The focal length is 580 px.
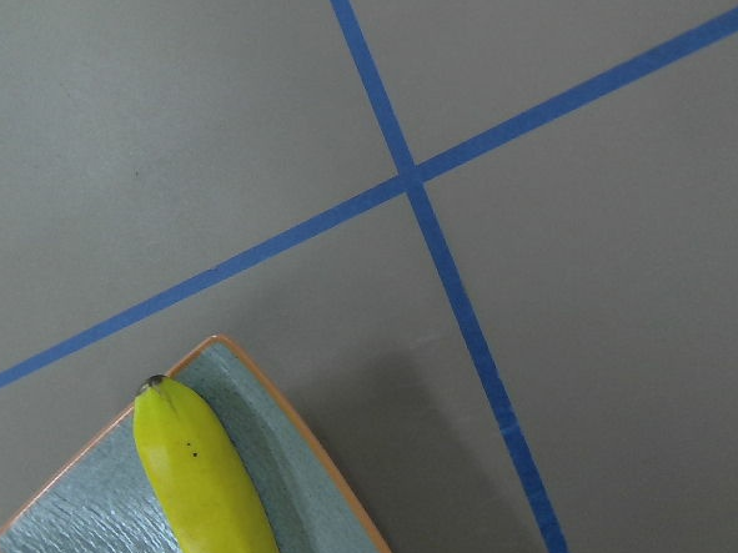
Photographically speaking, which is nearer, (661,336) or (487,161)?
(661,336)

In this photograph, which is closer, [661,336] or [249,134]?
[661,336]

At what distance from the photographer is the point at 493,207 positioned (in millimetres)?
290

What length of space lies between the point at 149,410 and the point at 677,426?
24.2cm

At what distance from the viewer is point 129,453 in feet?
1.017

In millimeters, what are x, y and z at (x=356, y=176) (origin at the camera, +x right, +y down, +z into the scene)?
(-7, -55, 318)

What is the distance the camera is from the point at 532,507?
28.7 centimetres

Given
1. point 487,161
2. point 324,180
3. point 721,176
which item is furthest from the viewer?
point 324,180

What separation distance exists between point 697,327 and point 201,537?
9.58 inches

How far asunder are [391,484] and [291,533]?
6.3 centimetres

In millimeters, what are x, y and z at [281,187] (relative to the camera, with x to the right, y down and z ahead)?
(-50, -51, 335)

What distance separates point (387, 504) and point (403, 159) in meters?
0.187

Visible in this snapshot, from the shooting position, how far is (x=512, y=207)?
287 mm

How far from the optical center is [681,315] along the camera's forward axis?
0.260 metres

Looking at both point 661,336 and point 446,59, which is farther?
point 446,59

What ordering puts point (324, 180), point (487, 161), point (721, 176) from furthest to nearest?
1. point (324, 180)
2. point (487, 161)
3. point (721, 176)

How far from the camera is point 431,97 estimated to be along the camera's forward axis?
11.84 inches

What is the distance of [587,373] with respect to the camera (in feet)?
0.905

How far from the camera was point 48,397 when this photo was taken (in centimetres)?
41.0

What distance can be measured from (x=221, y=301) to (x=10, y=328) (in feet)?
0.604

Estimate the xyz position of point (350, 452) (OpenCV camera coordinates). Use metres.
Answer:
(-0.010, 0.098, 0.323)

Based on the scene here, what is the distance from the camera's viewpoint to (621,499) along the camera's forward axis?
0.272 m

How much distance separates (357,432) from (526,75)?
0.678 feet
